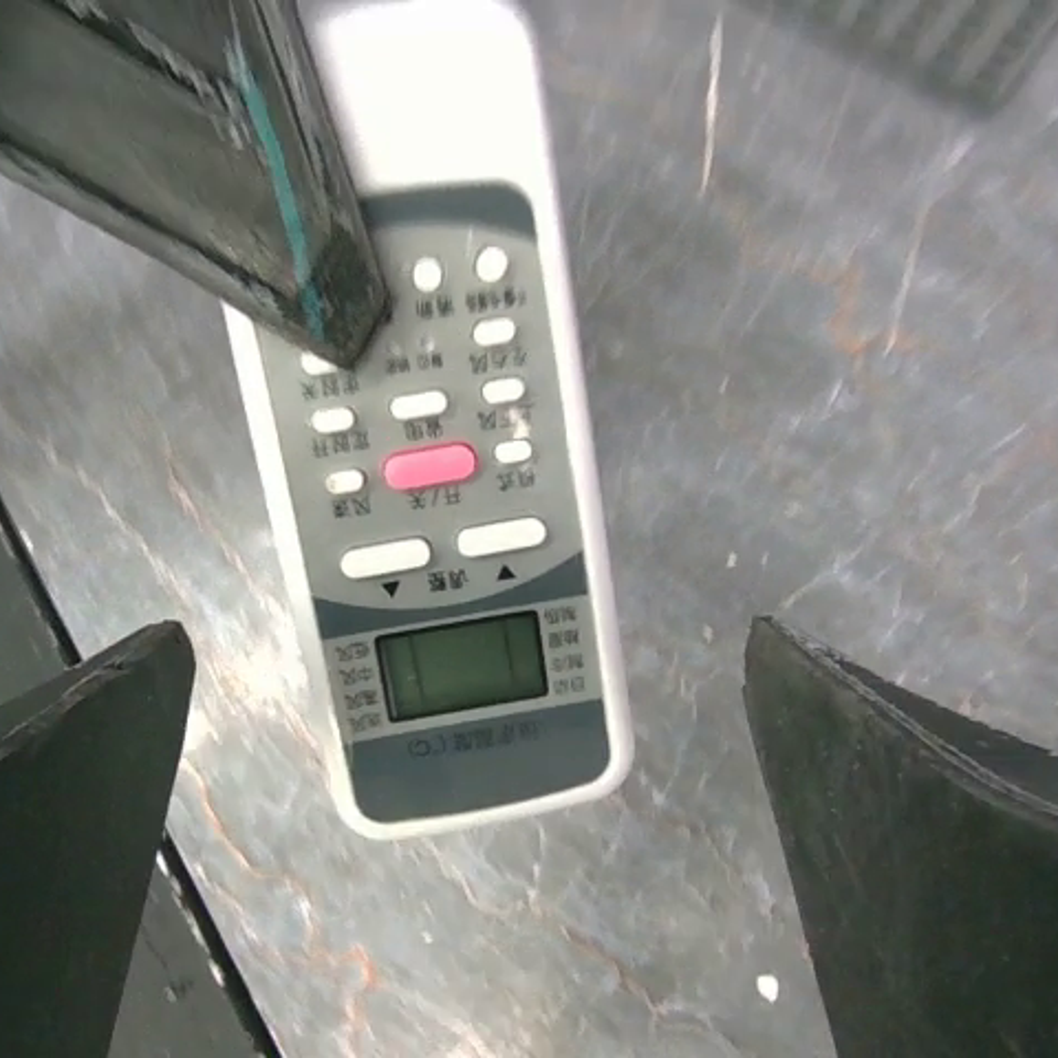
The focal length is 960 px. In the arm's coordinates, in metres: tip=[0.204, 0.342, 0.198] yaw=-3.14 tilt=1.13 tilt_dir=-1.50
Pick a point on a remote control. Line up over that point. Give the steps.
Remote control: at (428, 446)
Where the gripper would land: (473, 647)
Gap right in the picture ≈ -0.005 m
Gap up in the picture ≈ 0.029 m
Picture right, in the arm's axes = (cos(yaw), sin(yaw)) = (cos(-3.14), sin(-3.14)) = (-1.000, -0.002)
Picture up, in the arm's axes = (-sin(yaw), cos(yaw)) = (0.002, -1.000)
Move = gap right × picture right + gap up × picture up = -0.005 × (-1.000, -0.002) + 0.029 × (0.002, -1.000) = (0.005, -0.029) m
Target = tip + move = (0.204, 0.342) + (0.005, -0.029) = (0.209, 0.313) m
Length of the move = √(0.005² + (-0.029)²) = 0.029 m
Already lined up (within 0.02 m)? 0.029 ≥ 0.02, so no
